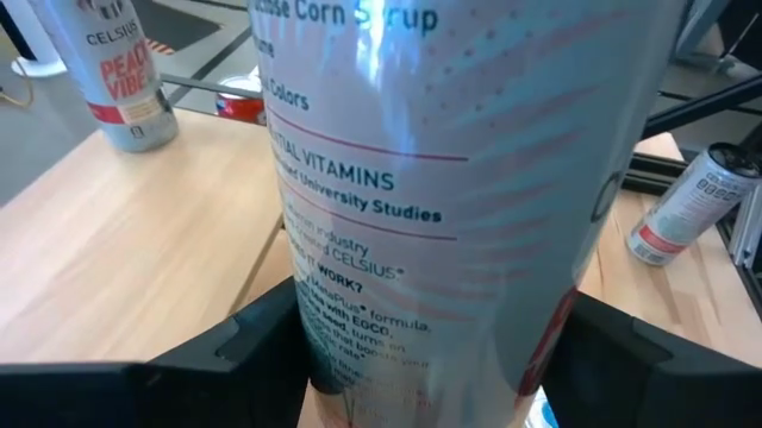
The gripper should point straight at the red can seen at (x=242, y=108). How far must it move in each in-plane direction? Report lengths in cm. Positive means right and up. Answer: -17.7, 2.2
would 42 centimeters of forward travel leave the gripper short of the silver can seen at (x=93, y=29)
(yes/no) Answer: no
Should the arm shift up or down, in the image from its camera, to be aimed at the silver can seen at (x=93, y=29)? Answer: up
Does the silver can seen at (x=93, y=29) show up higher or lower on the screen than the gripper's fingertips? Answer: higher
